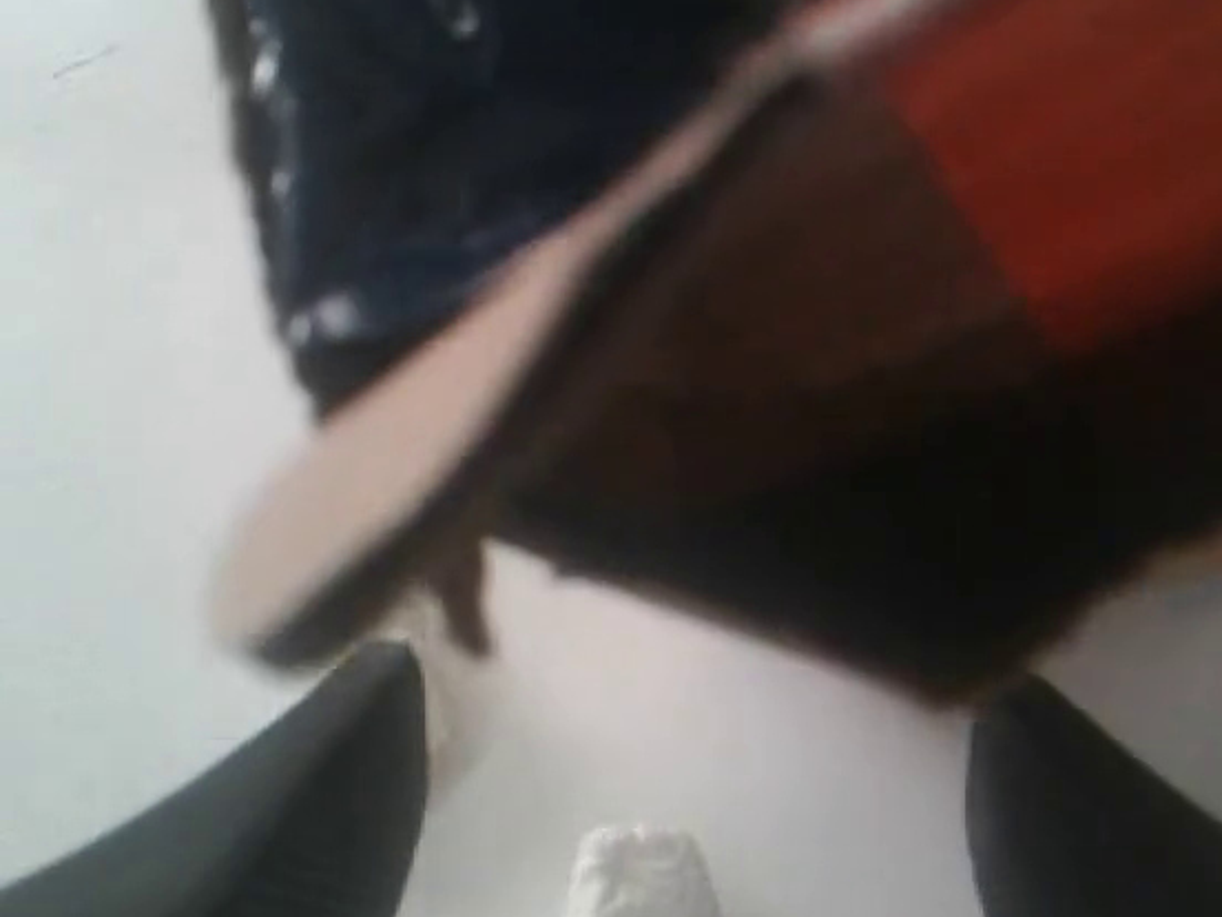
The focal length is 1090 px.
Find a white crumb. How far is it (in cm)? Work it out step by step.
Position in the image: (632, 911)
Edge pixels: (565, 908), (718, 908)
Apparent span = 718 - 565 = 153 px
Physical span ≈ 2.2 cm
Depth = focal length * physical span / apparent span = 1090 * 2.2 / 153 = 15.7 cm
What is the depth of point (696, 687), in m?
0.194
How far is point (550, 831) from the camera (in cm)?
17.4
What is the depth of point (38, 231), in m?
0.277
